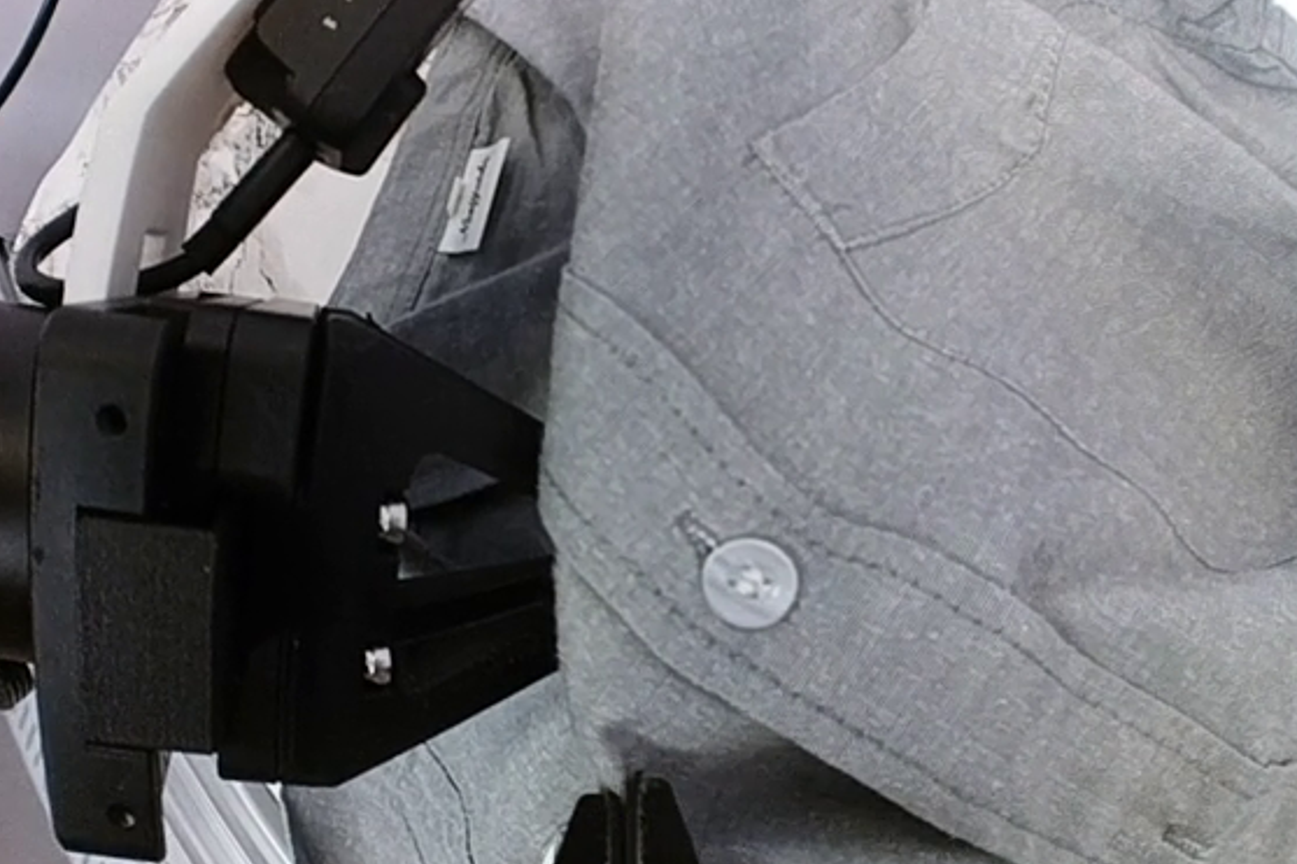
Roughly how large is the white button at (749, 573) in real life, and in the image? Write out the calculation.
Physical span ≈ 1.4 cm
Edge pixels: (749, 539), (749, 627)
Span in pixels = 627 − 539 = 88 px
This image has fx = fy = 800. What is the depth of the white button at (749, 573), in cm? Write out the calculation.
Depth = focal length × physical span ÷ span in pixels = 800 × 1.4 ÷ 88 = 12.7 cm
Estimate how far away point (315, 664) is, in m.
0.100
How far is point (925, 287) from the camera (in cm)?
14.1
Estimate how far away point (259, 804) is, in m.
0.214
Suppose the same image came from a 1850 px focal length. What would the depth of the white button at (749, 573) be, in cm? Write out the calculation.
Depth = focal length × physical span ÷ span in pixels = 1850 × 1.4 ÷ 88 = 29.4 cm
